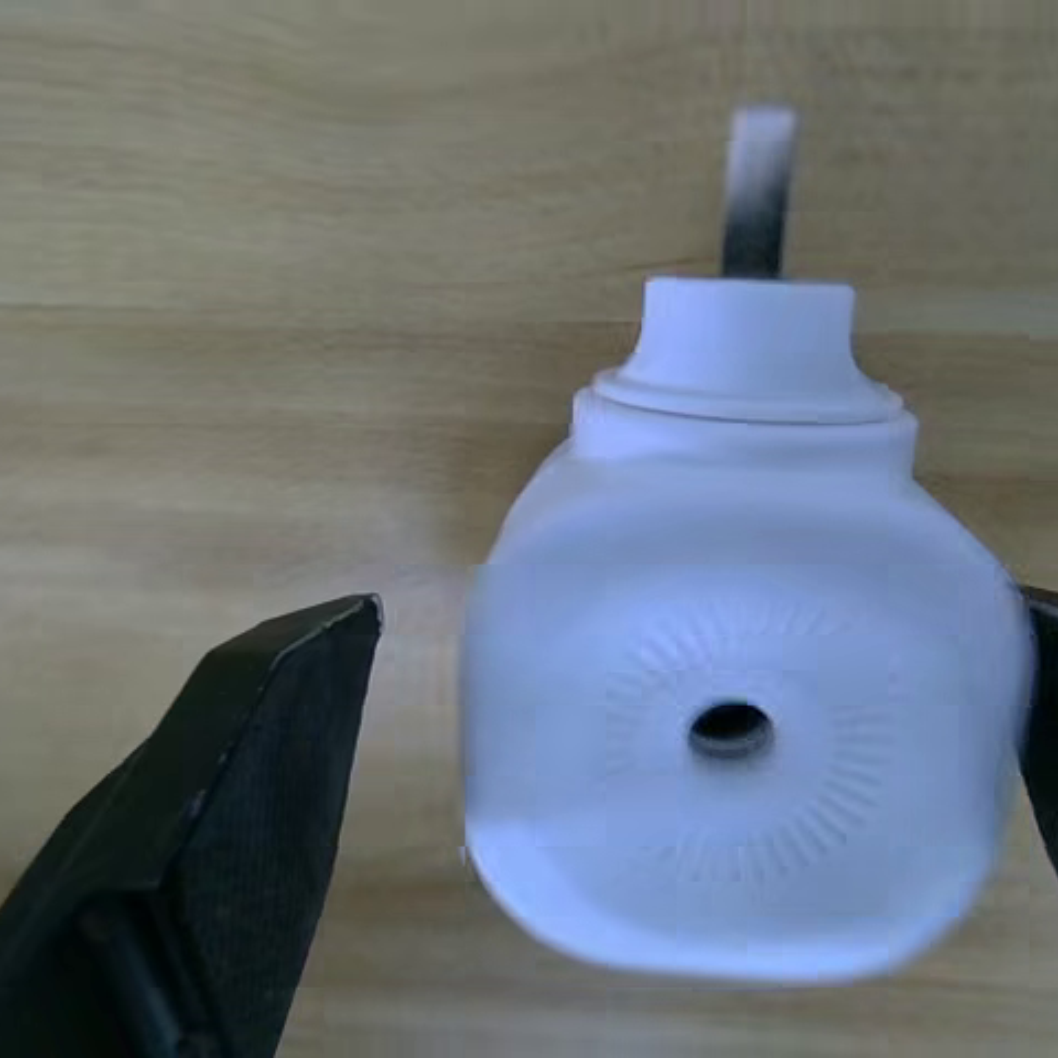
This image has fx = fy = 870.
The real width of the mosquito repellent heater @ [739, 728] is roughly 49mm.
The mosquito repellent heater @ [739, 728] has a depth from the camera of 84mm.
